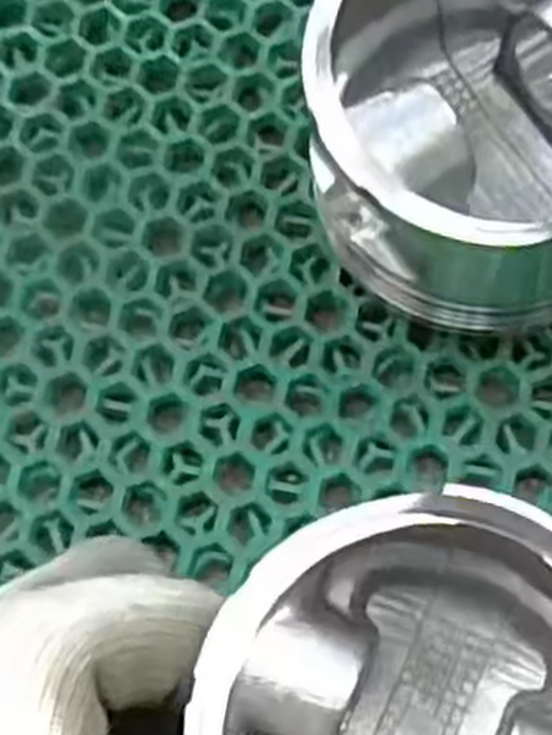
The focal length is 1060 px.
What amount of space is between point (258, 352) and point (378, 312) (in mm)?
29

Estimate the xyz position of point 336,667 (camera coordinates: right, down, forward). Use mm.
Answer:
(10, 51, 175)

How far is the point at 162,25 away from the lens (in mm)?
276

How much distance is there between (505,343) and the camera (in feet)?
0.78

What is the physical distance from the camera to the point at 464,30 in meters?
0.25

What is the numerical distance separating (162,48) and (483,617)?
0.525 feet

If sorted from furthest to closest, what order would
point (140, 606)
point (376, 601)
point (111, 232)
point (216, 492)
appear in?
point (111, 232), point (216, 492), point (376, 601), point (140, 606)

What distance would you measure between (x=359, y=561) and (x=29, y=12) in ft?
0.54

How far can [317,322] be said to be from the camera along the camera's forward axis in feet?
0.81

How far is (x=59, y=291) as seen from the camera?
0.25 m

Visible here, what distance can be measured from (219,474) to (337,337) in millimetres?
41

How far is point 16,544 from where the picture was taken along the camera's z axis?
0.23 metres

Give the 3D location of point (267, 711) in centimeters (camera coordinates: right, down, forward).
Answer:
(-0.2, 5.8, 17.3)

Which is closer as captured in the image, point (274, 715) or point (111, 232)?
point (274, 715)

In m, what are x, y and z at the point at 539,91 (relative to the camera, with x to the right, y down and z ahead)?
(0.058, -0.060, 0.238)

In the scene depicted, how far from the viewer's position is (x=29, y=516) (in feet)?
0.77

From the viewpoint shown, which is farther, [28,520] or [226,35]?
[226,35]

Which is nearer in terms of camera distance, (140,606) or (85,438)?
(140,606)

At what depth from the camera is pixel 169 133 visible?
26.5cm

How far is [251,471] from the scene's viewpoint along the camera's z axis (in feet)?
0.77

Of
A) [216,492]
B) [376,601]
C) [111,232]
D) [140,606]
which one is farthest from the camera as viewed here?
[111,232]

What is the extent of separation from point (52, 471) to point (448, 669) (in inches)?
3.83

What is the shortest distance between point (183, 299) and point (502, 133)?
8.3 cm
